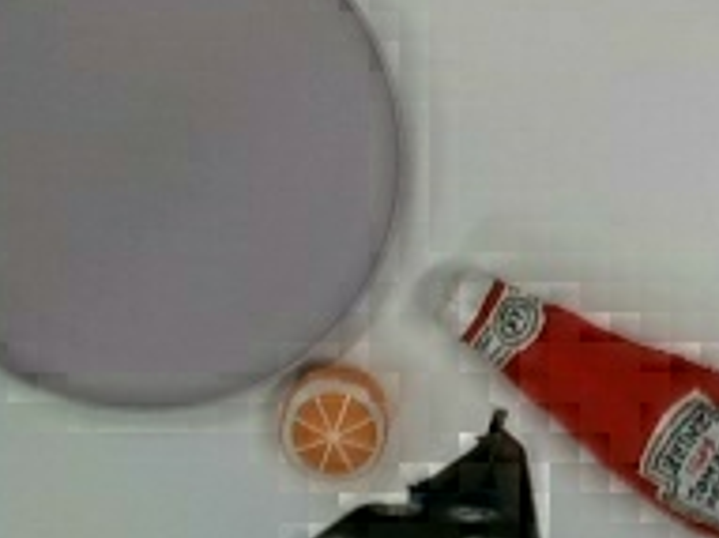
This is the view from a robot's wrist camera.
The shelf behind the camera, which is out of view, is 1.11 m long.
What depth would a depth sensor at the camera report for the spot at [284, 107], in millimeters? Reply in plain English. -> From the viewpoint of this photo, the spot at [284, 107] is 564 mm away.
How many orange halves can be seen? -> There is one orange half.
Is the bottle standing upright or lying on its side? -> Lying on its side
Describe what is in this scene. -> A large round grey object, possibly a plate, fills the upper left of a pale surface, with a toy-like cut orange just below its edge. A red ketchup bottle lies at the right, and a dark gripper reaches in from the bottom.
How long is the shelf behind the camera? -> 1.11 m
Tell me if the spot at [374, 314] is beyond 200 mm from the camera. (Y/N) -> Y.
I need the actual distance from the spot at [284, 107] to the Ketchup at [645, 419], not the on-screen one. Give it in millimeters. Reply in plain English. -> The vector from the spot at [284, 107] to the Ketchup at [645, 419] has a length of 226 mm.
